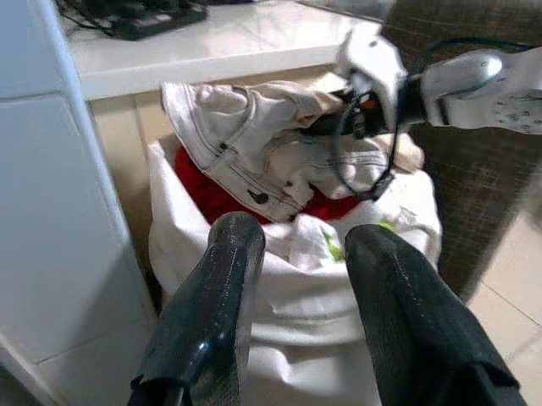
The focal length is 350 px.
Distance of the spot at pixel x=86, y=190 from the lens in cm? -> Seen from the camera, the spot at pixel x=86, y=190 lies at a depth of 26.8 centimeters.
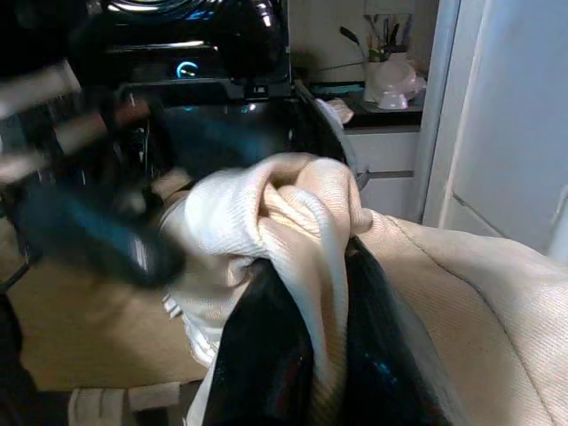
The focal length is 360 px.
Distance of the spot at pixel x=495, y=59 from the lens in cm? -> Seen from the camera, the spot at pixel x=495, y=59 lies at a depth of 24.2 centimeters.
